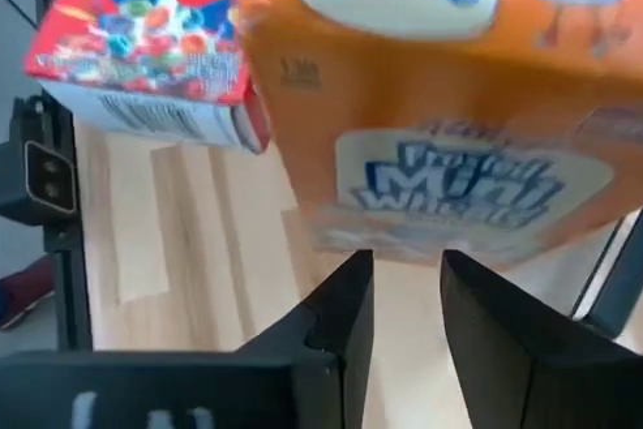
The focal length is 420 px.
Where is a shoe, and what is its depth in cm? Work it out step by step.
Location: (29, 284)
Endpoints: (9, 275), (28, 312)
Span in the image = sqrt((28 - 9)^2 + (312 - 275)^2) = 42 px
Physical span ≈ 9.9 cm
Depth = focal length * physical span / span in the image = 420 * 9.9 / 42 = 99.0 cm
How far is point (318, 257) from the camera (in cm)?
30.9
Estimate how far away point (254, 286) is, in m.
0.300
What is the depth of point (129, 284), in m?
0.293
